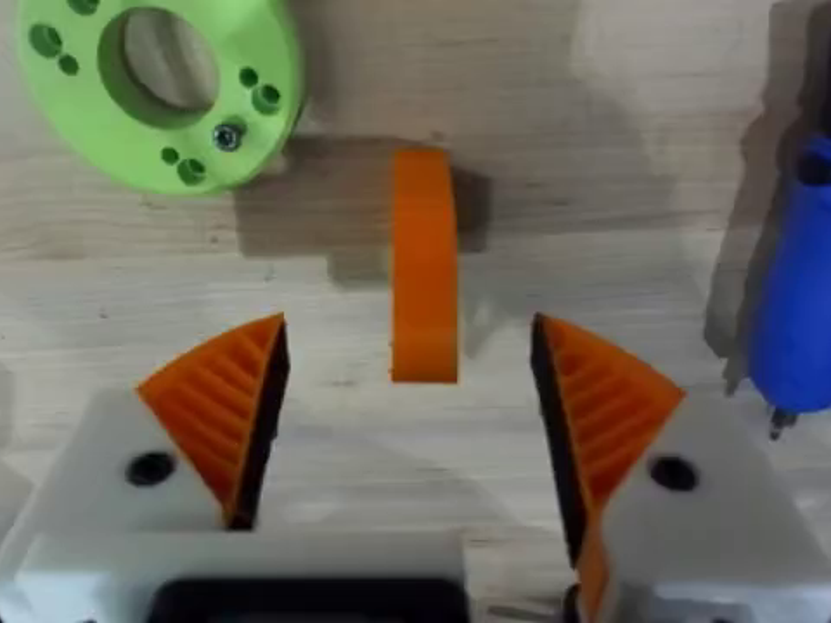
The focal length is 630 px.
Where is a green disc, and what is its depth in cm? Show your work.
Position in the image: (177, 153)
Opposite edges: (35, 96), (302, 96)
Apparent size = 302 - 35 = 267 px
True size ≈ 8.6 cm
Distance from the camera = focal length * true size / apparent size = 630 * 8.6 / 267 = 20.3 cm
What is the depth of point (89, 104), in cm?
20.6
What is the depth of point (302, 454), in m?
0.327
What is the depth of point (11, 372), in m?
0.297
